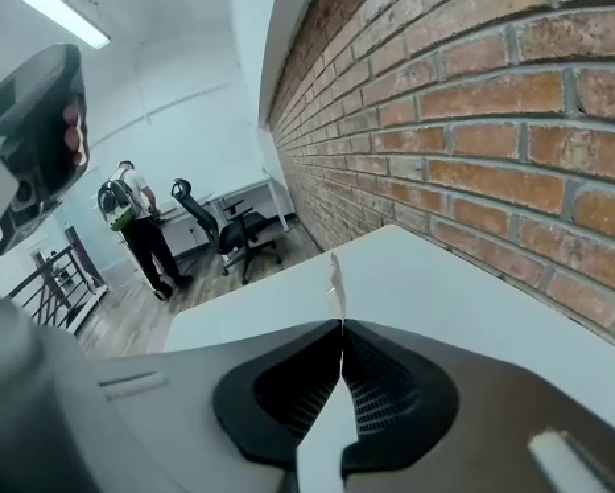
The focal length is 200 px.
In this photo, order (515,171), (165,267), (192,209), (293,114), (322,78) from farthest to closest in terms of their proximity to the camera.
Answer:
(165,267) → (192,209) → (293,114) → (322,78) → (515,171)

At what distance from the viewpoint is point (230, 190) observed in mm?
2257

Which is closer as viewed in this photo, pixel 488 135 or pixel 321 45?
pixel 488 135

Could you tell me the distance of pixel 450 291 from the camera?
0.255m

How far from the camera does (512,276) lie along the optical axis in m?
0.202

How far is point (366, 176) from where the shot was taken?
1.741 ft

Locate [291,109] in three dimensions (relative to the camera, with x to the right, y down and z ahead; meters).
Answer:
(-0.124, -0.800, 1.025)

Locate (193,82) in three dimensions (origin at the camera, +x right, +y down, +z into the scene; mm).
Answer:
(-1568, -2015, 1959)

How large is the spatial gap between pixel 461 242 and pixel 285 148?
1.697 metres

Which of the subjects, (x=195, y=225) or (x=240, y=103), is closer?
(x=240, y=103)

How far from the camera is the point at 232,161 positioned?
2444 millimetres

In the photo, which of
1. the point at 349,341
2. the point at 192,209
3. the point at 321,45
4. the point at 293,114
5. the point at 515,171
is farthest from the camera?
the point at 192,209

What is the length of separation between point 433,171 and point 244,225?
1.655m

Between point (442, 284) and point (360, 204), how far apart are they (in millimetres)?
429

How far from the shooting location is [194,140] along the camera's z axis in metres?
2.252

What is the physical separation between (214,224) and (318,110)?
1.415 m

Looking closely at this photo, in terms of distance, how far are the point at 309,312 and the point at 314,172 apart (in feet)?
2.873

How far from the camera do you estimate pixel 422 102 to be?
0.239 metres

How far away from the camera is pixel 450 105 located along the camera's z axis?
0.195 m

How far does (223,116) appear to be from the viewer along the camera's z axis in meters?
2.217

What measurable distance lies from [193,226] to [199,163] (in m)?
0.857

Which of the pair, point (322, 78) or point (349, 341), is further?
point (322, 78)

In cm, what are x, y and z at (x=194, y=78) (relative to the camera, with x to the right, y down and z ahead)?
(-155.5, -206.5, 193.8)
